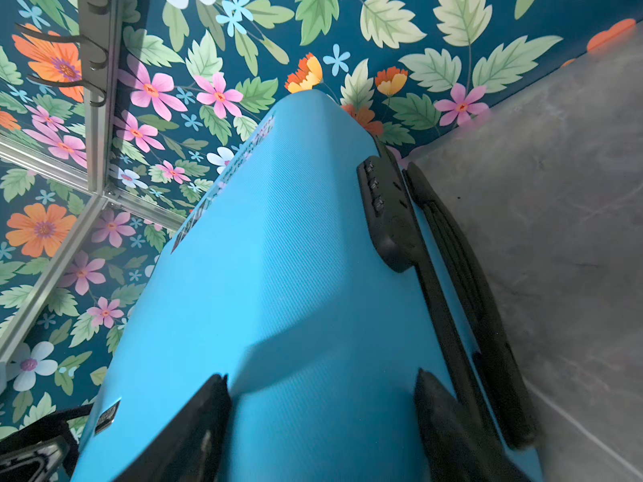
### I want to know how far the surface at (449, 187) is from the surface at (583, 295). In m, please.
0.160 meters

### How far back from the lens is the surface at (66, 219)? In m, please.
0.649 meters

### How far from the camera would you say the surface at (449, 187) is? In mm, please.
317 millimeters

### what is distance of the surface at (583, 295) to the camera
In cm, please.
19.4 centimeters

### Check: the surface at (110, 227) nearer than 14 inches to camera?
No

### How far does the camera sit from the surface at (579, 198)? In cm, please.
21.6 centimeters

